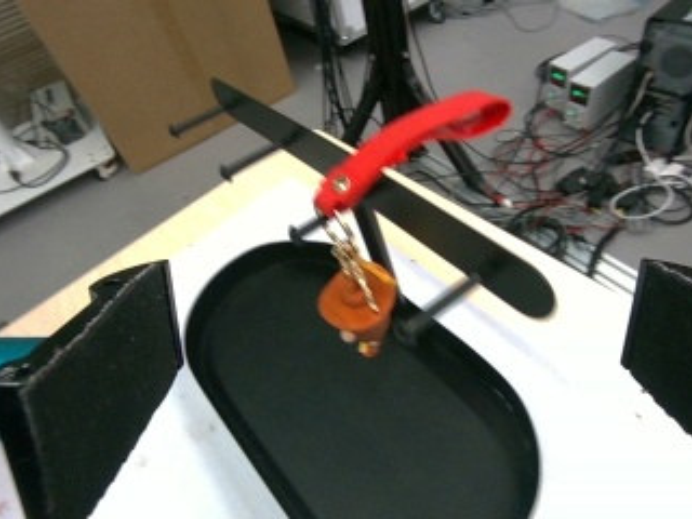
Input: Taking depth into account, what's the distance between the point at (193, 135) and the point at (546, 202)? Measure in m. Round it.
Output: Approximately 1.3 m
Input: For this image, is the camera closer to the point at (446, 150) or not, when compared with the point at (316, 55)? Answer yes or no.
Output: Yes
Input: Compute the depth of the point at (193, 135) in camera coordinates. Measure in m. Round it.
Output: Approximately 1.9 m
Input: Estimate the distance between the camera and the point at (228, 379). Measure in m. Round it.
Output: Approximately 0.4 m
Input: Which of these two is further from the camera: the point at (299, 316), the point at (546, 202)?
Output: The point at (546, 202)
Input: distance camera the point at (150, 442)
Measure in m. Round it.
Output: Approximately 0.4 m
